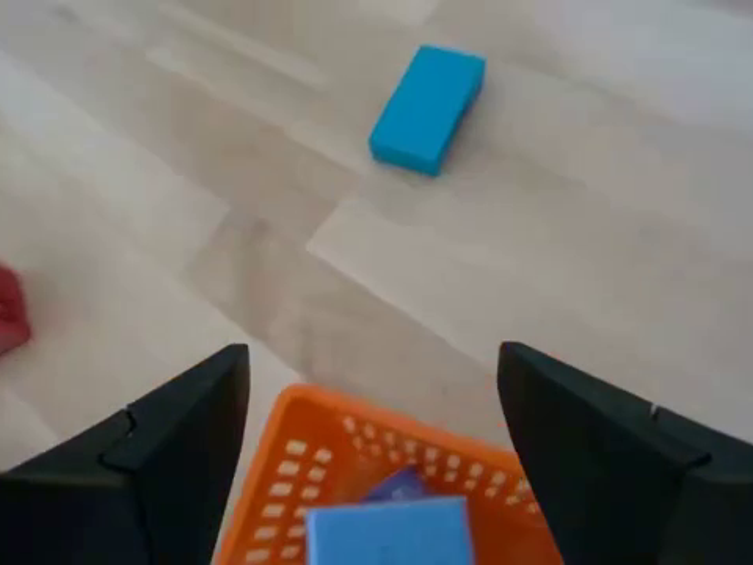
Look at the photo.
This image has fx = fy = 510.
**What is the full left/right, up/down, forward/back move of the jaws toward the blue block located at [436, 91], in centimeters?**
right by 3.9, then up by 5.5, then forward by 16.2

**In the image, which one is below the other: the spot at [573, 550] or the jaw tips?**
the spot at [573, 550]

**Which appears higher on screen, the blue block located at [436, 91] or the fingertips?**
the blue block located at [436, 91]

